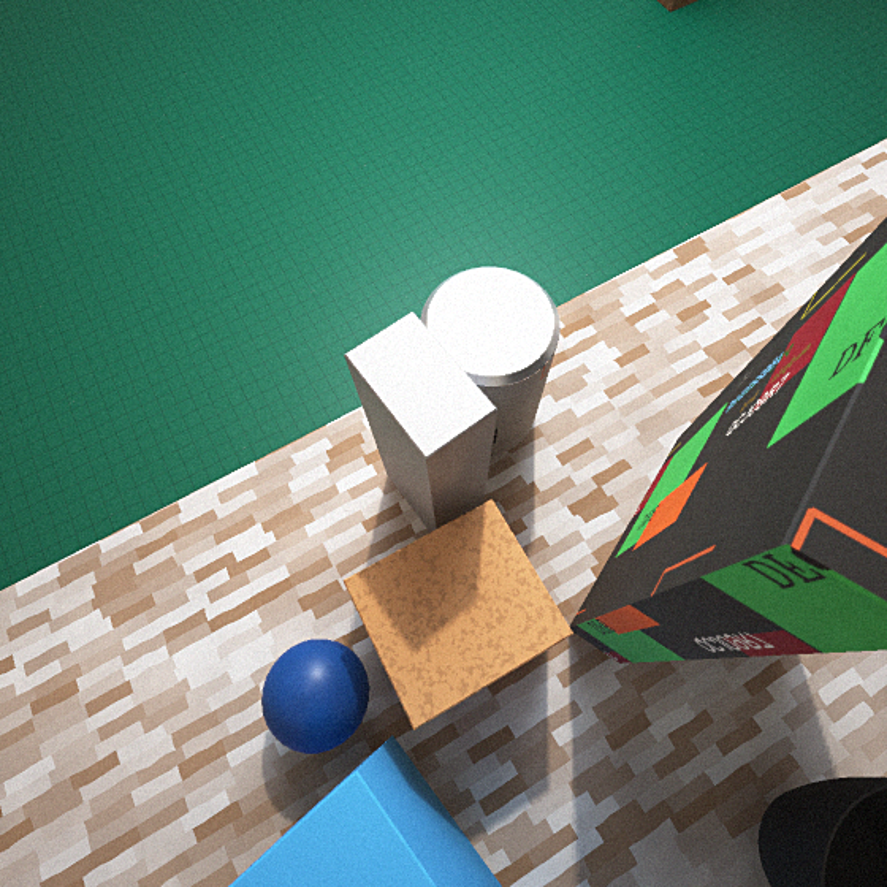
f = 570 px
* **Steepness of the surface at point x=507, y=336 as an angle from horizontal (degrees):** 0
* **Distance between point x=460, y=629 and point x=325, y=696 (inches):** 3.1
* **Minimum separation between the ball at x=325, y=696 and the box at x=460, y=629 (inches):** 0.6
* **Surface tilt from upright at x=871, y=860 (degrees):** 90
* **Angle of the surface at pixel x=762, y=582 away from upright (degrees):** 0
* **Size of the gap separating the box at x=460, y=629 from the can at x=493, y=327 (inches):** 2.1
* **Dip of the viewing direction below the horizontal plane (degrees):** 68
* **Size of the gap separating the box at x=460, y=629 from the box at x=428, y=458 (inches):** 0.4
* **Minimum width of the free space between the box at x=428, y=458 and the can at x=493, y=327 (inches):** 0.3
